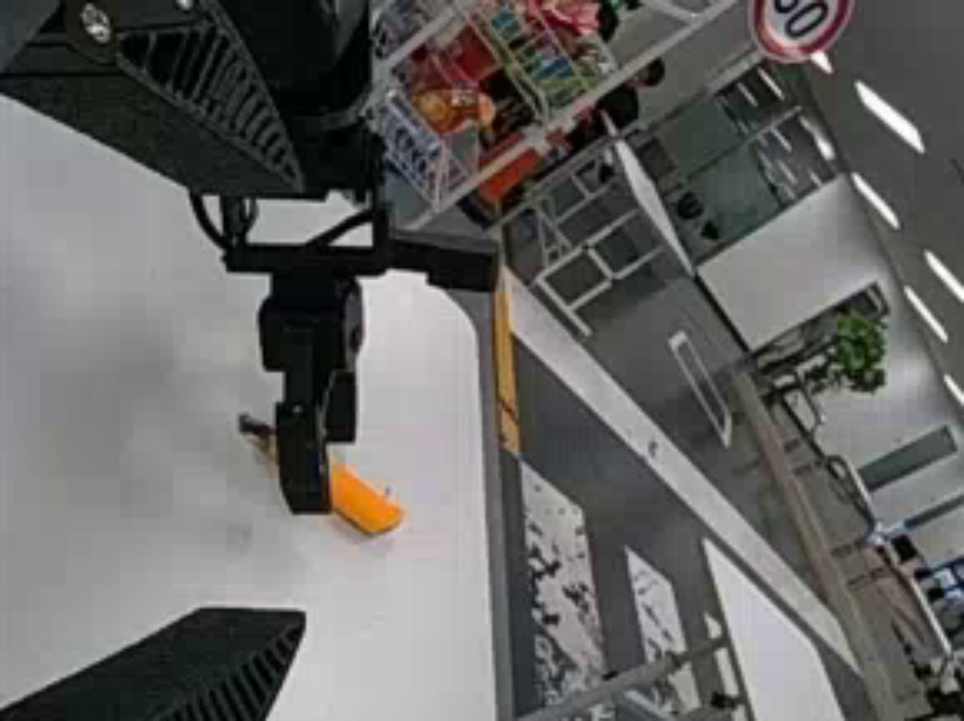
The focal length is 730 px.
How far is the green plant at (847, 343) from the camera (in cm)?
783.0
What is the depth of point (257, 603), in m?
0.46
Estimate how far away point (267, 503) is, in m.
0.51
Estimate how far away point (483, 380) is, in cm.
272.9
